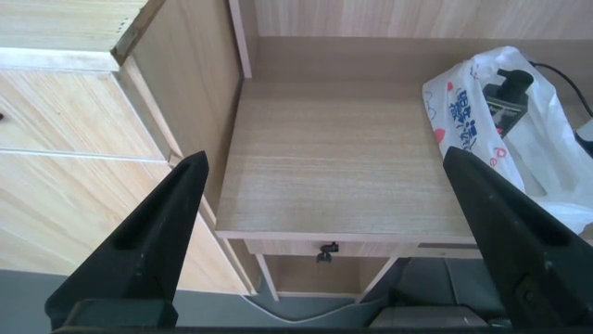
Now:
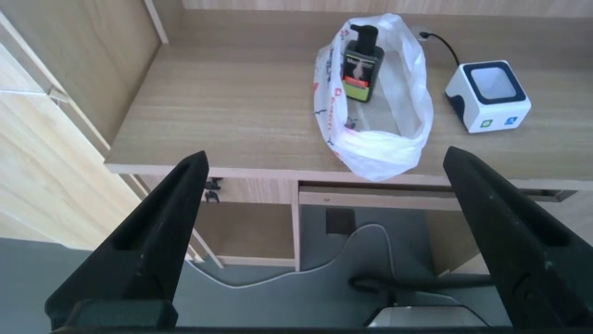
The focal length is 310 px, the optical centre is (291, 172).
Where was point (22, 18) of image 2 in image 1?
[157, 81]
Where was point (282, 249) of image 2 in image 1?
[345, 282]
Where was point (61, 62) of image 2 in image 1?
[180, 122]
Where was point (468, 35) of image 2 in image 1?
[576, 63]
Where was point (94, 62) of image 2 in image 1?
[201, 113]
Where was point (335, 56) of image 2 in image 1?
[478, 103]
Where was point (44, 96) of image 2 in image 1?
[164, 164]
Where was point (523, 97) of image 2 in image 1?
out of view
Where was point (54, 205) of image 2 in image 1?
hidden
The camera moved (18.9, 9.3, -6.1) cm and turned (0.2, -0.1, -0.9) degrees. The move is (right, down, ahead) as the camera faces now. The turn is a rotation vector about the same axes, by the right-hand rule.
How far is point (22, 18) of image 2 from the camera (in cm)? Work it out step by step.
Match in image 1: (157, 81)
Lens distortion: small
Corrected for the turn = (157, 81) rotated by (-0.2, 0.1, 0.9) degrees = (159, 80)
Disparity in x = 159 − 22 = 137 px
Pixels from centre = 159 − 291 = -132 px
Depth = (focal length × move right − pixels from centre × move ahead) / disparity = (310 × 18.9 − (-132) × (-6.1)) / 137 = (5859 − 805.2) / 137 = 5053.8 / 137 = 36.9 cm
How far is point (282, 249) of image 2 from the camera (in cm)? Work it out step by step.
Match in image 1: (345, 282)
Lens distortion: small
Corrected for the turn = (345, 282) rotated by (-0.2, 0.1, 0.9) degrees = (344, 284)
Disparity in x = 344 − 282 = 62 px
Pixels from centre = 344 − 291 = 53 px
Depth = (focal length × move right − pixels from centre × move ahead) / disparity = (310 × 18.9 − 53 × (-6.1)) / 62 = (5859 − (-323.3)) / 62 = 6182.3 / 62 = 99.7 cm
